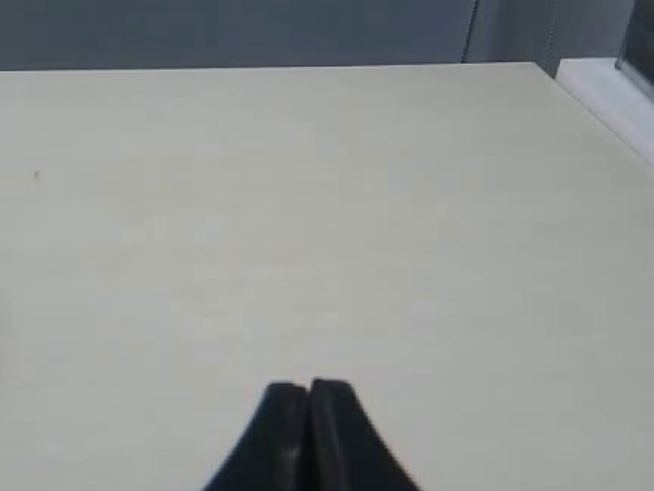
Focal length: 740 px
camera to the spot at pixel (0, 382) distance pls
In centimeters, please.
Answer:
34.8 centimeters
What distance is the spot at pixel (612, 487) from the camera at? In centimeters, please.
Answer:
32.6 centimeters
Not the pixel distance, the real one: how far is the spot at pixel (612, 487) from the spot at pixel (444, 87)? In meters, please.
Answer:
0.411 meters
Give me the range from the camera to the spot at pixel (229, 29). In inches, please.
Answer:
36.3 inches
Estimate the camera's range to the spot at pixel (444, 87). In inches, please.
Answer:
25.9 inches
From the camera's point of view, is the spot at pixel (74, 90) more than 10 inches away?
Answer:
yes
